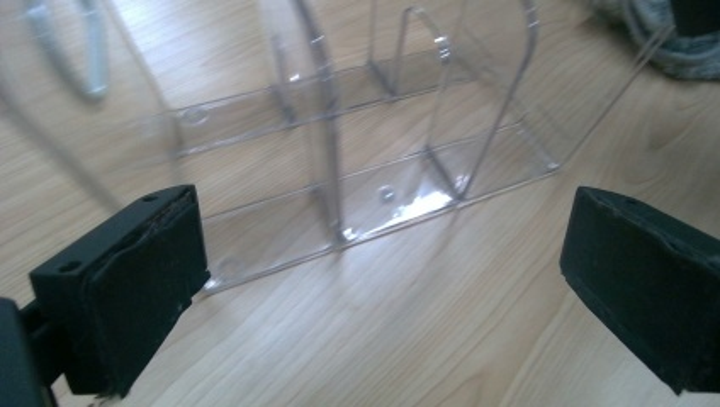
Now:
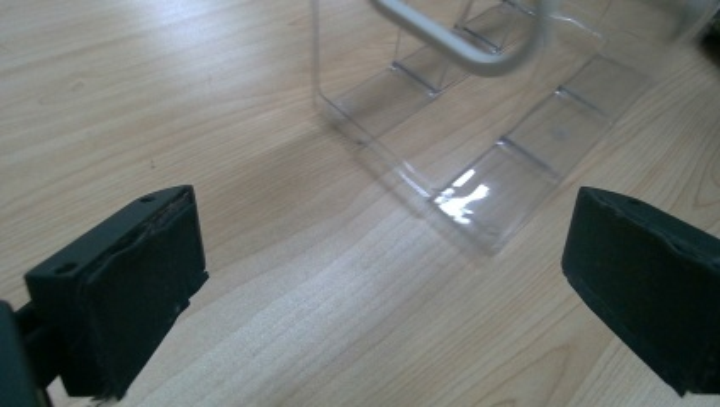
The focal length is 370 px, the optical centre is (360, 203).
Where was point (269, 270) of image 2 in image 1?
[182, 337]
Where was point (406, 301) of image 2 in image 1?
[321, 350]
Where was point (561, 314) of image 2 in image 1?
[474, 343]
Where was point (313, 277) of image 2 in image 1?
[227, 338]
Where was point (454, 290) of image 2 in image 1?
[368, 332]
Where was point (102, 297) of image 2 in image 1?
on the gripper
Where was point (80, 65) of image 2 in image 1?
out of view
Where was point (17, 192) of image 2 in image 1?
out of view
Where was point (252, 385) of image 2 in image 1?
out of view
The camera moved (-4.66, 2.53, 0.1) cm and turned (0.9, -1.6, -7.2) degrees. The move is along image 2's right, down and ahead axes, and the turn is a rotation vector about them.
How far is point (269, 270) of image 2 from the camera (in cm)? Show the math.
Same point in image 1: (182, 337)
Lens distortion: small
Without the rotation = (182, 337) rotated by (-0.9, 1.6, 7.2) degrees = (178, 319)
Parallax in x = 178 - 269 = -91 px
Pixels from centre = 178 - 360 = -182 px
Depth = (focal length × move right - pixels from centre × move ahead) / parallax = (370 × (-4.66) - (-182) × 0.1) / (-91) = (-1724.2 - (-18.2)) / (-91) = -1706 / (-91) = 18.7 cm
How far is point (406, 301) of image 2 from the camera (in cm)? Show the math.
Same point in image 1: (321, 350)
Lens distortion: small
Without the rotation = (321, 350) rotated by (-0.9, 1.6, 7.2) degrees = (313, 351)
Parallax in x = 313 - 406 = -93 px
Pixels from centre = 313 - 360 = -47 px
Depth = (focal length × move right - pixels from centre × move ahead) / parallax = (370 × (-4.66) - (-47) × 0.1) / (-93) = (-1724.2 - (-4.7)) / (-93) = -1719.5 / (-93) = 18.5 cm
